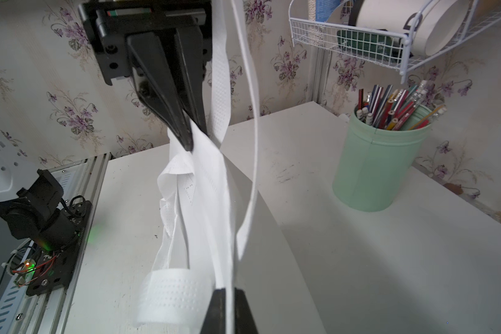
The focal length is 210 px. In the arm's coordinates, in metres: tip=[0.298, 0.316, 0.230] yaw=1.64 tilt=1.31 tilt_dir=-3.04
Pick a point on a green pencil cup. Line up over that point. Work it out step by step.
Green pencil cup: at (379, 152)
Where the gripper would land: (226, 300)
Error right in the picture ≈ 0.215 m
Error up in the picture ≈ 0.221 m
Picture right, in the arm's axes = (cos(yaw), sin(yaw)) = (cos(1.64), sin(1.64)) = (-0.069, 0.998)
Picture up, in the arm's axes = (-sin(yaw), cos(yaw)) = (-0.998, -0.069)
Move = error right × picture right + error up × picture up = 0.215 × (-0.069, 0.998) + 0.221 × (-0.998, -0.069) = (-0.235, 0.199) m
New position = tip + move = (0.298, 0.316) + (-0.235, 0.199) = (0.063, 0.515) m
Distance to move = √((-0.235)² + 0.199²) = 0.308 m
Lined up before moving (within 0.02 m)? 0.308 ≥ 0.02, so no
